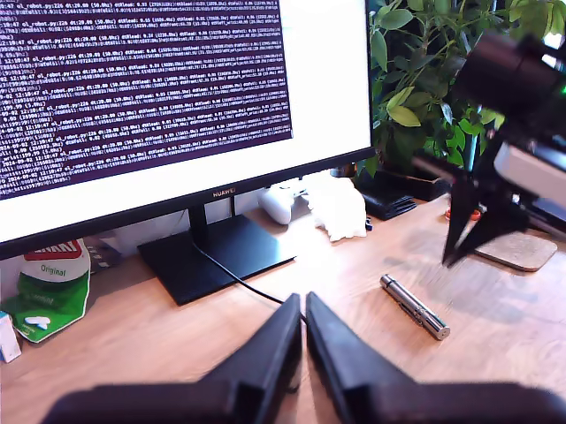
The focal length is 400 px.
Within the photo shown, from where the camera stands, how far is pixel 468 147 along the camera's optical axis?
2.745ft

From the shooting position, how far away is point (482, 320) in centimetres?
45.4

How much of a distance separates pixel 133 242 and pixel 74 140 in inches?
9.52

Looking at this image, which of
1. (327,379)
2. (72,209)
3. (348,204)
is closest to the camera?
(327,379)

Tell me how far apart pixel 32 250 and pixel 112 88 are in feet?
0.617

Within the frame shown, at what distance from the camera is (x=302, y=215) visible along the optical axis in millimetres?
720

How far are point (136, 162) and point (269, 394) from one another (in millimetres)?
423

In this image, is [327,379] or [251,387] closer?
[251,387]

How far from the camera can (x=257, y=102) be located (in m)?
0.519

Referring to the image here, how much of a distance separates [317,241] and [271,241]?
0.235 ft

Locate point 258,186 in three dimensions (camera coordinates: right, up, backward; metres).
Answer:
(-0.047, 0.046, -0.550)

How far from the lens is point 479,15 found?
2.238 ft

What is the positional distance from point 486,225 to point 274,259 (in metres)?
0.288

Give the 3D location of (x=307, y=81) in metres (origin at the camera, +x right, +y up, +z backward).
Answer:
(0.020, 0.192, -0.554)

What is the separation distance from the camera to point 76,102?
404mm

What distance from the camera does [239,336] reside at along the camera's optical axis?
17.48 inches

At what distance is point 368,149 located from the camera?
2.144ft

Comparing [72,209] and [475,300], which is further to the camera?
[475,300]

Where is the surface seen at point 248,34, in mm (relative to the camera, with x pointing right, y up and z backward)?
(-55, 227, -491)

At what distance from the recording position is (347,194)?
26.66 inches

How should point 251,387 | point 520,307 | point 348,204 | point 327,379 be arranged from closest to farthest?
point 251,387 → point 327,379 → point 520,307 → point 348,204

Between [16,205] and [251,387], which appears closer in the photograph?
[251,387]

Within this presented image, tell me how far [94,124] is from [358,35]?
1.270ft
